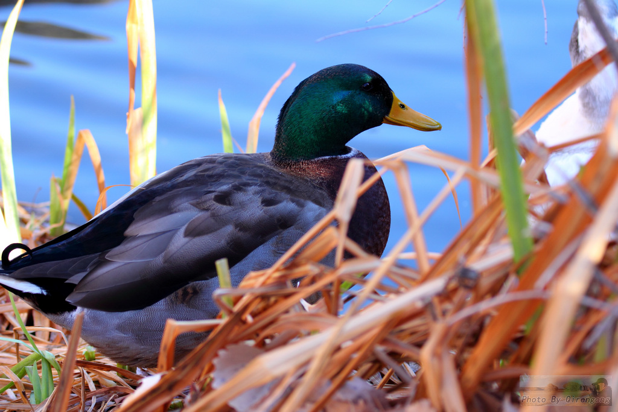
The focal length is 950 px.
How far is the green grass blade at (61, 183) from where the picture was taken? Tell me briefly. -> Approximately 90.4 centimeters.
